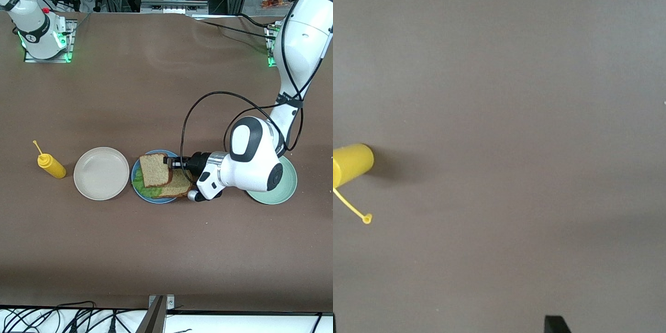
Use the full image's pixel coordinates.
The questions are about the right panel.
The off-center distance of the yellow squeeze bottle at (337, 166) from the gripper centerline is 0.148 metres to the left.
In the camera picture, the jaws need to travel toward the yellow squeeze bottle at (337, 166) by going up.
In the pointing direction, the distance still to close between the jaws and the yellow squeeze bottle at (337, 166) is 0.293 metres.
